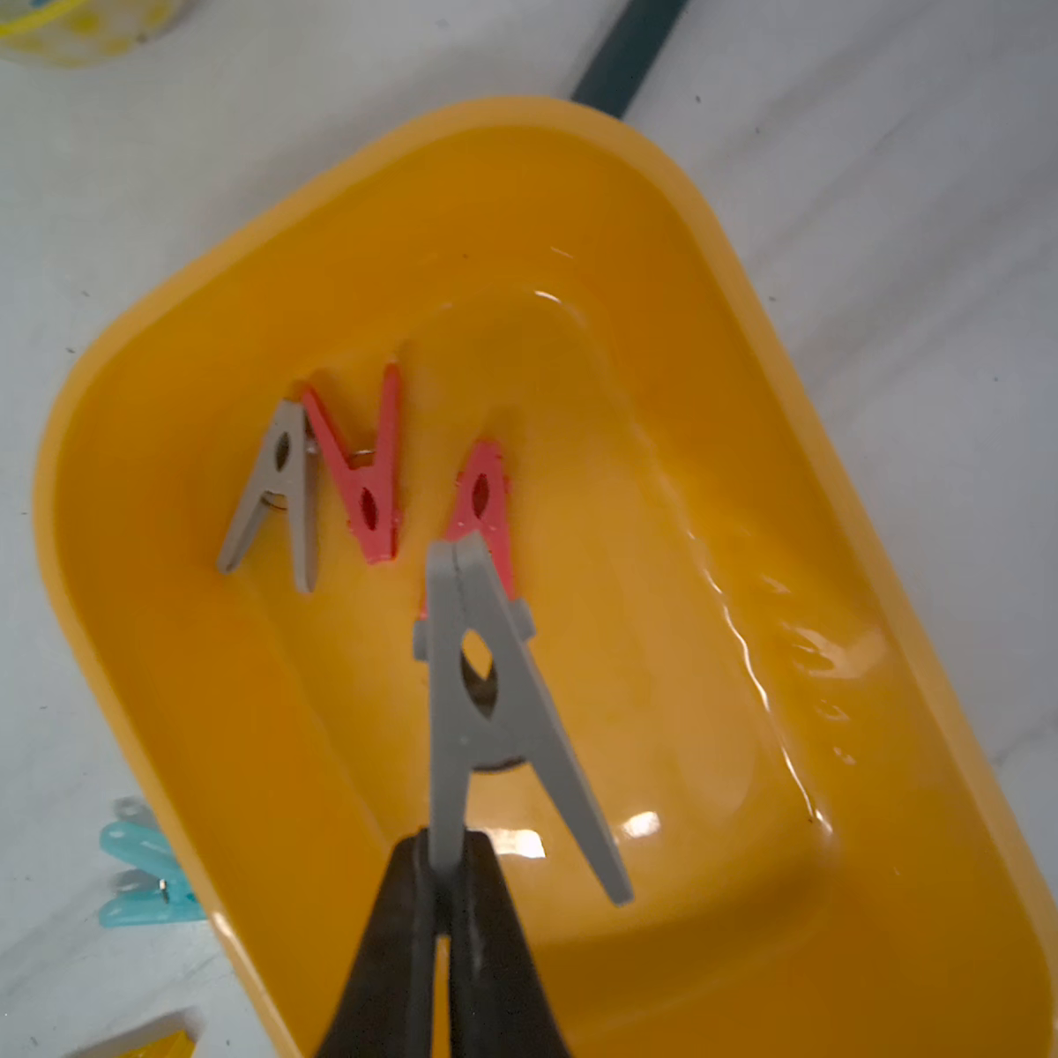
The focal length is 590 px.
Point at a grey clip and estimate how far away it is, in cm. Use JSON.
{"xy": [284, 486], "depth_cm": 19.1}
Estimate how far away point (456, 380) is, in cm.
19.0
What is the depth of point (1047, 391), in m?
0.174
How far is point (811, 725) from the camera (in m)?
0.182
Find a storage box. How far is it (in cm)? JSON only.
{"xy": [718, 512], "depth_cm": 18.0}
